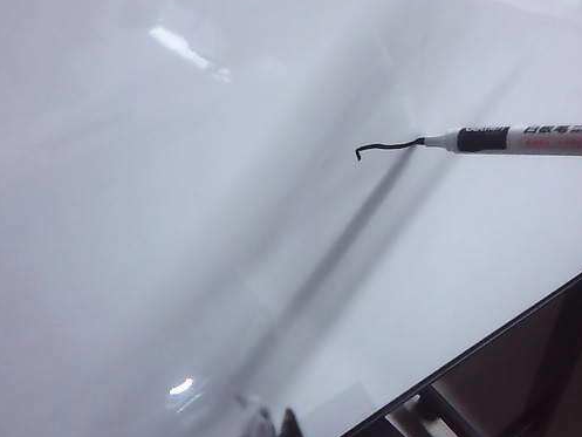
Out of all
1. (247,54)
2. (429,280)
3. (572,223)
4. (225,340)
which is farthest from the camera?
(572,223)

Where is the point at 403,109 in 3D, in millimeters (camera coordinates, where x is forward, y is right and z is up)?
(302, 65, 63)

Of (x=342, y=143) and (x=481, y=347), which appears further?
(x=481, y=347)

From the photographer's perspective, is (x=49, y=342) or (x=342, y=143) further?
(x=342, y=143)

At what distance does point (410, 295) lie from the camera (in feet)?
1.36

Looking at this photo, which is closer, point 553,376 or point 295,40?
point 295,40

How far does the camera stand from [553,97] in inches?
15.00

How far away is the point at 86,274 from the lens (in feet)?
0.82

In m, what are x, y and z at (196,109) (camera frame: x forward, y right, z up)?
(0.234, -0.041, 0.047)

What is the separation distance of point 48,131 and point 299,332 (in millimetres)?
212

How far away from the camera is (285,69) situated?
24.7cm

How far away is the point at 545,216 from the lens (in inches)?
18.67

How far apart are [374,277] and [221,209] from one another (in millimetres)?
149

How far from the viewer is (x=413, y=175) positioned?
0.34m

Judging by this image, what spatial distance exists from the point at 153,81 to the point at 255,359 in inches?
7.85

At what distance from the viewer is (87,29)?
0.20 metres

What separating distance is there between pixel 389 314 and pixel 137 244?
8.94 inches

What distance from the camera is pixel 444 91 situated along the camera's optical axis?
1.028 feet

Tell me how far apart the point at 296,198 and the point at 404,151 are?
78 mm

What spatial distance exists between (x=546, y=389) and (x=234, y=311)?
70.7 cm

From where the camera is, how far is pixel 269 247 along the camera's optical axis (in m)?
0.30

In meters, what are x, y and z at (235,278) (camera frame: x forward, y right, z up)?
(0.300, -0.031, -0.033)

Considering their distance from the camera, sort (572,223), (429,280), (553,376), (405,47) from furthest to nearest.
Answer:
(553,376) → (572,223) → (429,280) → (405,47)
